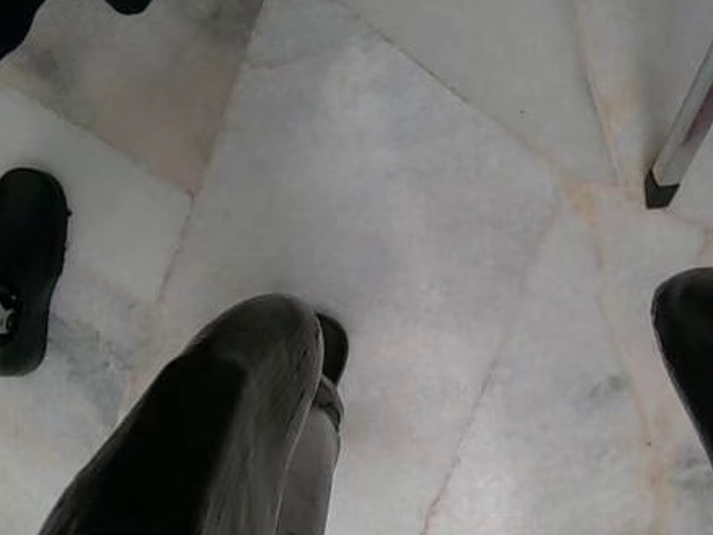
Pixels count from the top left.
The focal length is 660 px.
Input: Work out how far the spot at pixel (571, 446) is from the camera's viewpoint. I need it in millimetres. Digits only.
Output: 638
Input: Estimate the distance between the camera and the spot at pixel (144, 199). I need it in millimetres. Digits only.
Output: 637
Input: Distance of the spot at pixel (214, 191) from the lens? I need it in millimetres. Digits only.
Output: 634
